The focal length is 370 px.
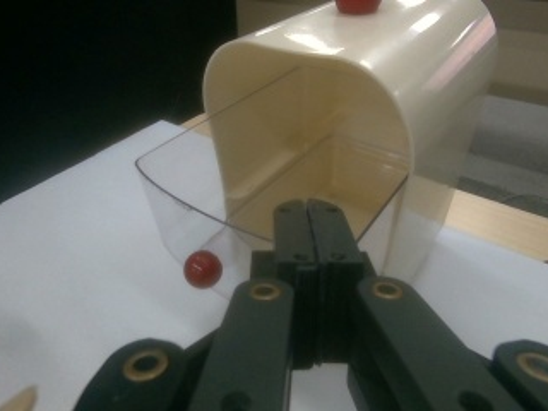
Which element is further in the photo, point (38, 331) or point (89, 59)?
point (89, 59)

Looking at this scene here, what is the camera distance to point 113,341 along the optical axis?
292 mm

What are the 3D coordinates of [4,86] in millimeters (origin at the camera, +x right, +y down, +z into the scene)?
(-547, -242, 745)

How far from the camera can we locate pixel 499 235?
0.394 meters

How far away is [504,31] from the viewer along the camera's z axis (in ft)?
4.107

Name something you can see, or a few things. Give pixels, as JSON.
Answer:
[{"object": "clear roll-front door", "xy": [192, 220]}]

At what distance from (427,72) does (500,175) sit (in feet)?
5.465

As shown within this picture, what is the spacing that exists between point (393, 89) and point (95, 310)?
0.962 feet

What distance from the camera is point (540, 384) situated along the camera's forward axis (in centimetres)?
5.1

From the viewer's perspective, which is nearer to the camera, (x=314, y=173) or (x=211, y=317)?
(x=211, y=317)

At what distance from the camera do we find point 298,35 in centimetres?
17.7

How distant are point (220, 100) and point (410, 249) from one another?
5.99 inches

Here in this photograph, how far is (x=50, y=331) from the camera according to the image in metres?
0.300

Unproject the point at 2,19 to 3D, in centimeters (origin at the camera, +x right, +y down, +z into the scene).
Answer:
(-52.8, -36.2, 71.5)

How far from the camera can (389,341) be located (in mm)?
57

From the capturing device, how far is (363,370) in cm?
7.1

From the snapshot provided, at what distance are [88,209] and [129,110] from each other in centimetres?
68.2

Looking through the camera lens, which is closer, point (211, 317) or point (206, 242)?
point (206, 242)
